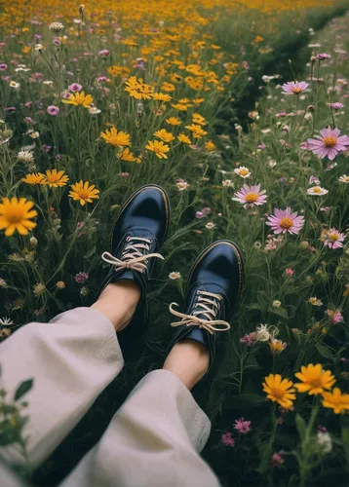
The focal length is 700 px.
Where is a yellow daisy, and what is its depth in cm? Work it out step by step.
Location: (314, 379)
Endpoints: (294, 384), (334, 379)
Size in pixels = √((334 − 294)² + (384 − 379)²) = 40 px
Actual size ≈ 4.8 cm
Distance from the camera = focal length × actual size ÷ size in pixels = 700 × 4.8 ÷ 40 = 84.0 cm
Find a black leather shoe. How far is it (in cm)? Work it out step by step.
Location: (138, 244)
Endpoints: (121, 340), (148, 186)
Size in pixels = √((148 − 121)² + (340 − 186)²) = 156 px
Actual size ≈ 26.7 cm
Distance from the camera = focal length × actual size ÷ size in pixels = 700 × 26.7 ÷ 156 = 119.8 cm
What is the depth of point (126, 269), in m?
1.105
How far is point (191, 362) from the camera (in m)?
0.994
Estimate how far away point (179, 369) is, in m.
0.971
